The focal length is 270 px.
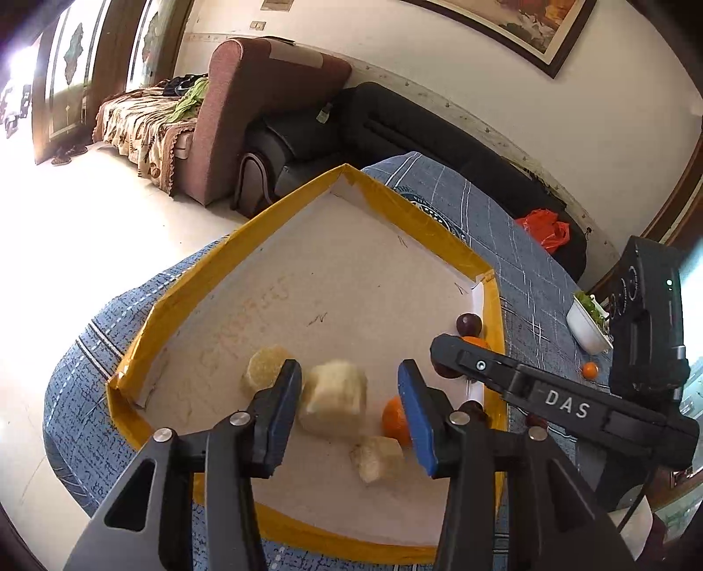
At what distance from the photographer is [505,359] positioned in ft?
0.385

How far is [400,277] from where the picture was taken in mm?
270

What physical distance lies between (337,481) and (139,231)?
1427mm

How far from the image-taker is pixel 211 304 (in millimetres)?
156

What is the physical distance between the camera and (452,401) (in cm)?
20.1

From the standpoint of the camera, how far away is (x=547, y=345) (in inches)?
13.08

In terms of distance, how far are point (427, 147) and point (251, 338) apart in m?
1.526

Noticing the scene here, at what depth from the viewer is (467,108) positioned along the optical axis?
126.3 centimetres

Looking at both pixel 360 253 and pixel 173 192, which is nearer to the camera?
pixel 360 253

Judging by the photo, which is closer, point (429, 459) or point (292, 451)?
point (429, 459)

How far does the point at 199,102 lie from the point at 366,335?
1758 millimetres

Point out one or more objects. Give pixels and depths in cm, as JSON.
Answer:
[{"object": "pale fruit chunk", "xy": [332, 399], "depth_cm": 12.3}]

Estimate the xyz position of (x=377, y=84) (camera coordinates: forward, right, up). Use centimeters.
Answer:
(129.2, 16.5, 130.8)

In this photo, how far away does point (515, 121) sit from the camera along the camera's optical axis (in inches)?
46.31

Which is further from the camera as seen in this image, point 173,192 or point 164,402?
point 173,192

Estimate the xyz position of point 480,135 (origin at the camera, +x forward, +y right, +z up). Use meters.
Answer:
(1.324, 0.808, 0.998)

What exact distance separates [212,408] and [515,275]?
1.613 feet

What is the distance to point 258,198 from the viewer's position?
125.1 centimetres
